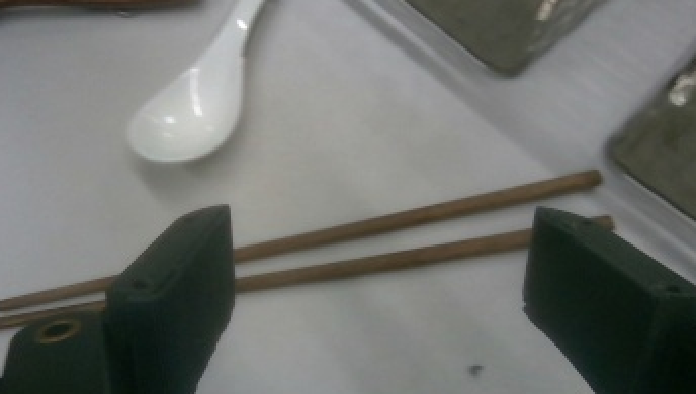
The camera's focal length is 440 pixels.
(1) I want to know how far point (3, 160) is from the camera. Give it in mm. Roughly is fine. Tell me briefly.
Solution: Estimated at 197 millimeters.
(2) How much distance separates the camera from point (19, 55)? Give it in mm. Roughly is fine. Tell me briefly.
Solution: Estimated at 221 millimeters.
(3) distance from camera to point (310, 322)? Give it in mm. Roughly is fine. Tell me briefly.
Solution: Estimated at 170 millimeters.
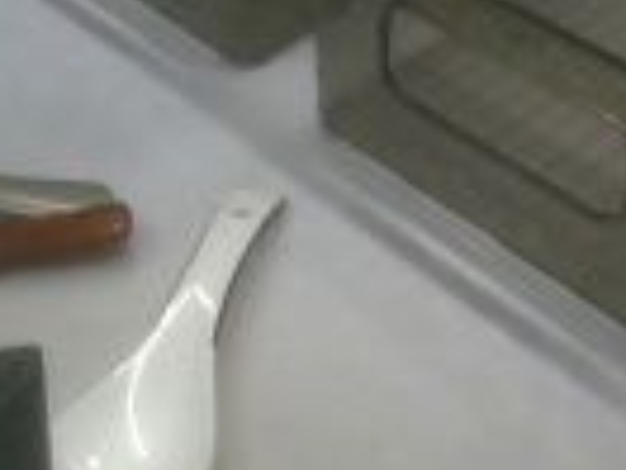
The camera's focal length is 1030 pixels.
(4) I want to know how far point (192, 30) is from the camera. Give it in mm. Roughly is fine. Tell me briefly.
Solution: Estimated at 376 millimeters.
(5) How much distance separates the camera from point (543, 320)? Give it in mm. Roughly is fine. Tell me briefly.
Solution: Estimated at 280 millimeters.
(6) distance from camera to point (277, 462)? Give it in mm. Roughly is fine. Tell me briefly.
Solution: Estimated at 250 millimeters.
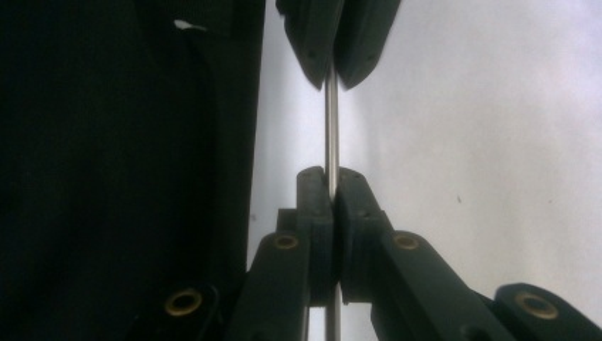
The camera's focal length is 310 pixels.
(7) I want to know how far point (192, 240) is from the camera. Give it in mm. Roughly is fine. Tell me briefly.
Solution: Estimated at 169 millimeters.
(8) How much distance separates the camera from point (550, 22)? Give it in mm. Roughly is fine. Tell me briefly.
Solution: Estimated at 199 millimeters.
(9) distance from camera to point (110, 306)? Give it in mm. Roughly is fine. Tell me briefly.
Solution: Estimated at 161 millimeters.
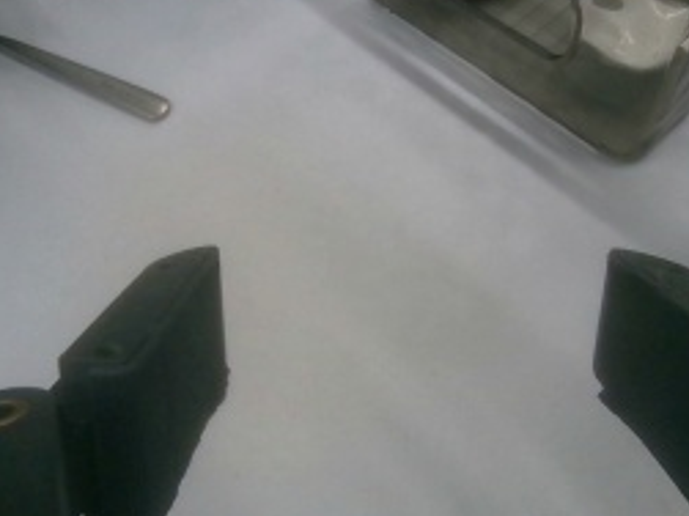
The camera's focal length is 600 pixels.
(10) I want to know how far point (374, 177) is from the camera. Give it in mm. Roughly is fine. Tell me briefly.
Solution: Estimated at 236 millimeters.
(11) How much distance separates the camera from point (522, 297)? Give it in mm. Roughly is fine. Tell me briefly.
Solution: Estimated at 205 millimeters.
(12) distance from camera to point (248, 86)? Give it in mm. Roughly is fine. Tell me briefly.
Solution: Estimated at 269 millimeters.
